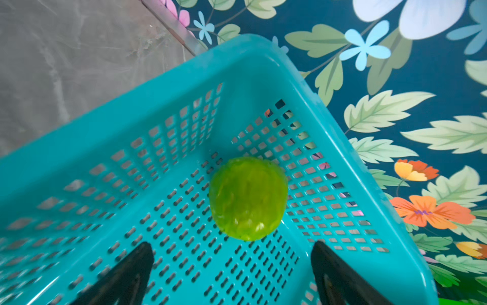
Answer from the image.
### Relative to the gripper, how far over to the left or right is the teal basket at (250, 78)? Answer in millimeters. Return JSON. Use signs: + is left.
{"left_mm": -12}

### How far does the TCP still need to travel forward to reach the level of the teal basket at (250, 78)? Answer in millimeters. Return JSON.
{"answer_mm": 80}

